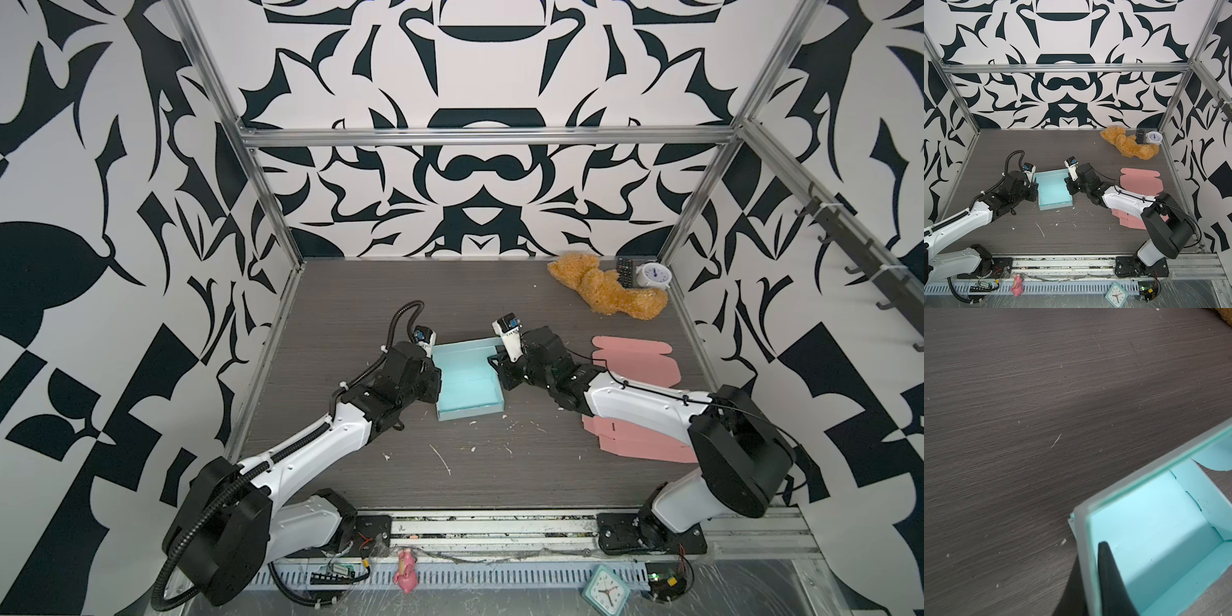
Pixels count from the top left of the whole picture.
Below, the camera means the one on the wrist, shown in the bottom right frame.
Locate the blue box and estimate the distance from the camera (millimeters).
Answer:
(1160,521), 217 millimeters

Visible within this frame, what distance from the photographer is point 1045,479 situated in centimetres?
21.8

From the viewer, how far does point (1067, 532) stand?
201 mm

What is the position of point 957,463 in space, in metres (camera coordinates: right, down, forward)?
(-0.142, 0.001, 0.220)

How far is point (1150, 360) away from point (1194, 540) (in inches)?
10.84

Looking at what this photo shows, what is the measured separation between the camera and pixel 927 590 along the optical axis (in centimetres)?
18.2

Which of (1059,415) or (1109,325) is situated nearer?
(1059,415)

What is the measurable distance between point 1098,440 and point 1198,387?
0.21m

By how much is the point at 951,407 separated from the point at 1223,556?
38.2cm

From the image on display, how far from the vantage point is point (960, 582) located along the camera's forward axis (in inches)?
7.25

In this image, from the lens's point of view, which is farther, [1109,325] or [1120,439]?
[1109,325]

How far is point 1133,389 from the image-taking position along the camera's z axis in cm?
26.9

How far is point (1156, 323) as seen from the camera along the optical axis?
326 millimetres

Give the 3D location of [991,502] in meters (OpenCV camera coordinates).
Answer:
(-0.097, 0.042, 0.208)

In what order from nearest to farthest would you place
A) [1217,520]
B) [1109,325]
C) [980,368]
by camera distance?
[1217,520] → [980,368] → [1109,325]

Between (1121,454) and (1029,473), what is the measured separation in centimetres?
12.2

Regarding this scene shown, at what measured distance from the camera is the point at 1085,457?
23.0 cm

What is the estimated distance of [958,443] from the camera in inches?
8.97
